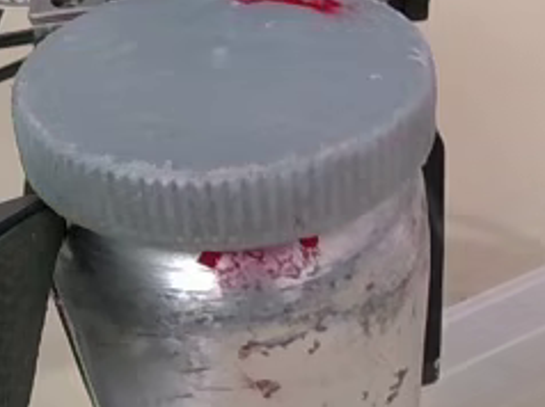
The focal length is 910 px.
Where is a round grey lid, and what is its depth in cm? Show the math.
Location: (246, 113)
Edge pixels: (14, 114), (433, 114)
Apparent size = 433 - 14 = 419 px
Real size ≈ 4.4 cm
Depth = focal length × real size / apparent size = 910 × 4.4 / 419 = 9.6 cm
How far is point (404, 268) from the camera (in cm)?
10.1
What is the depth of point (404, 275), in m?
0.102
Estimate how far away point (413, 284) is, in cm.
10.5
